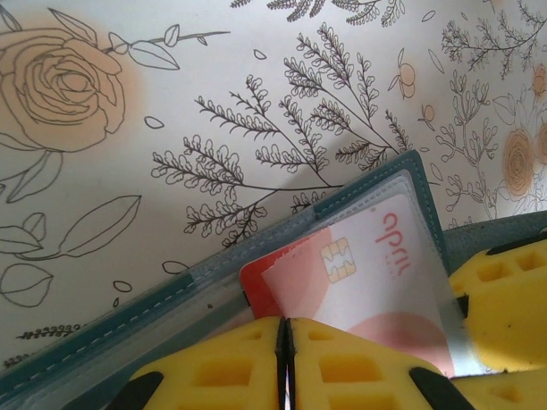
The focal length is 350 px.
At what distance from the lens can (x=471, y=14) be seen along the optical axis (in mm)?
162

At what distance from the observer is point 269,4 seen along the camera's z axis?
0.336 feet

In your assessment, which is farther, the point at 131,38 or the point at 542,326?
the point at 542,326

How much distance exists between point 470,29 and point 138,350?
0.189 metres

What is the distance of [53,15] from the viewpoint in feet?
0.243

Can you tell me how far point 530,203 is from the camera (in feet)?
0.676

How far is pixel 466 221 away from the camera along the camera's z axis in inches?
6.57

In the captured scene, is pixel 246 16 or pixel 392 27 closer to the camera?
pixel 246 16

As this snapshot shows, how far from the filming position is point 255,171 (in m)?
0.102

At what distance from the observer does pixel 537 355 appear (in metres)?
0.111

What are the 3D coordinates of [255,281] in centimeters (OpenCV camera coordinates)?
(-0.5, 2.0, 9.2)

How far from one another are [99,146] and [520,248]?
139 millimetres

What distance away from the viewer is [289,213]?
11.0cm

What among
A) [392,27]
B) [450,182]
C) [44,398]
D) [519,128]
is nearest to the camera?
[44,398]

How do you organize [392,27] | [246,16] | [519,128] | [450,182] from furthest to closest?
[519,128] > [450,182] > [392,27] > [246,16]

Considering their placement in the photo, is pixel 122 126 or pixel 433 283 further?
pixel 433 283

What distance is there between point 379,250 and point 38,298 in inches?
3.42

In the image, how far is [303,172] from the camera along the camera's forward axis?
11.2cm

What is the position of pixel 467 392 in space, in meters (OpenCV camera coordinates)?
(0.046, 0.044, 0.081)

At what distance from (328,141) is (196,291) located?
64 mm

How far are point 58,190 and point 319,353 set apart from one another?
0.214 ft

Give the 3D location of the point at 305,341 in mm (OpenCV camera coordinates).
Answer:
(7, 29, 73)

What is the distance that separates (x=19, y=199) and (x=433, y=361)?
0.406ft
